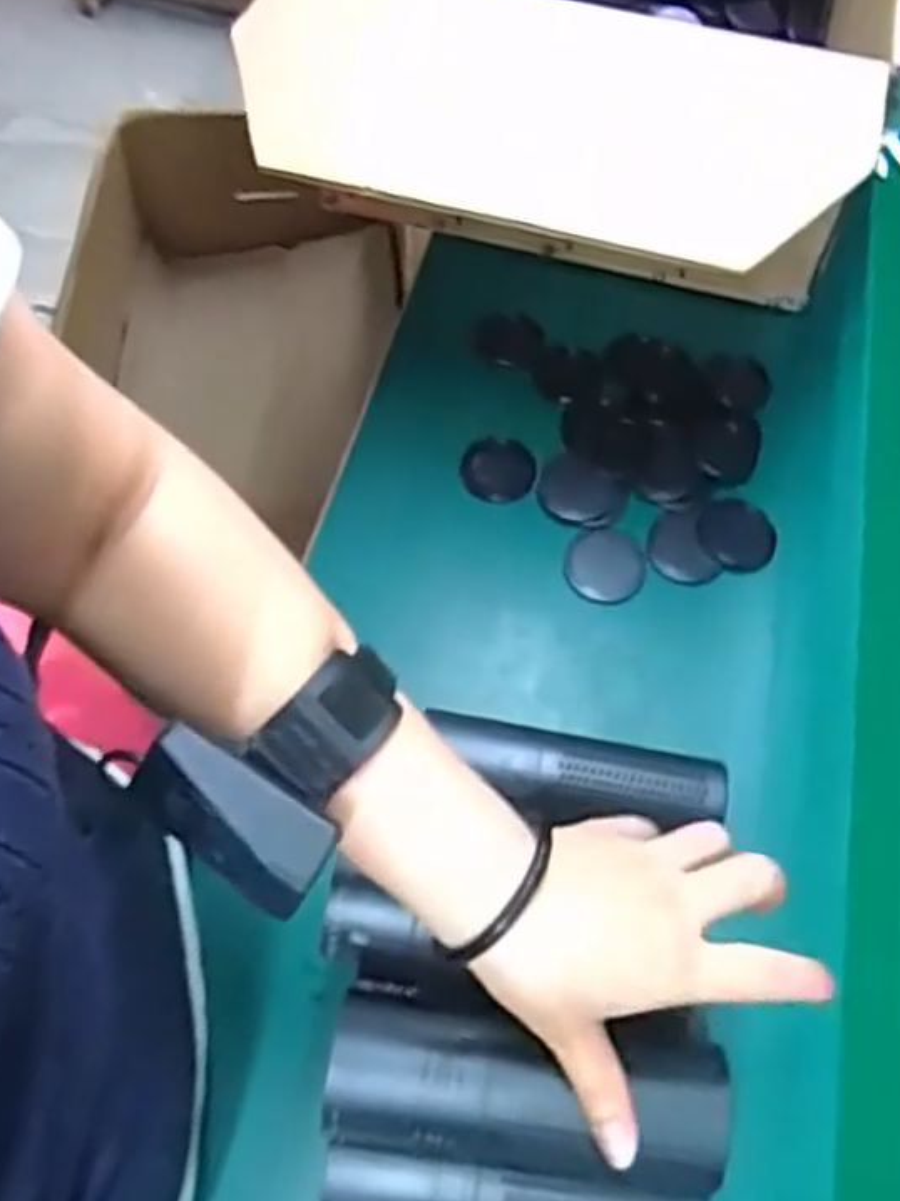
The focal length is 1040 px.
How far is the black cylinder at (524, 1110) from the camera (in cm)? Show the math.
Edge pixels: (329, 1056), (730, 1117)
True size ~ 17.0 cm
Size in the image = sqrt((730 - 329)**2 + (1117 - 1056)**2) = 406 px
Depth = focal length * true size / size in the image = 1040 * 17.0 / 406 = 43.5 cm
